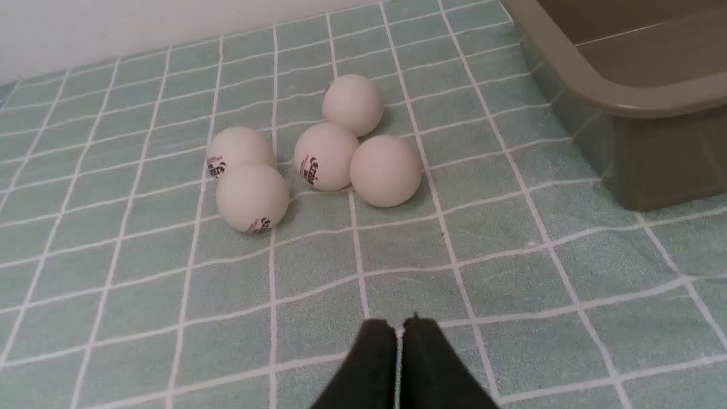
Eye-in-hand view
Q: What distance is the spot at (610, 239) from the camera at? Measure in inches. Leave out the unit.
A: 11.6
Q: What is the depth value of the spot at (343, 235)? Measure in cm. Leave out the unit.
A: 33.1
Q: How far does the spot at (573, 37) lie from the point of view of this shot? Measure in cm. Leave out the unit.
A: 42.8
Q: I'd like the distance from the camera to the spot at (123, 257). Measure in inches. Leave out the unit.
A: 13.8
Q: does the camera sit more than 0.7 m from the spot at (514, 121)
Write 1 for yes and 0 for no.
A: 0
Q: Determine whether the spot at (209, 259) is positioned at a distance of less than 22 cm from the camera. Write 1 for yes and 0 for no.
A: 0
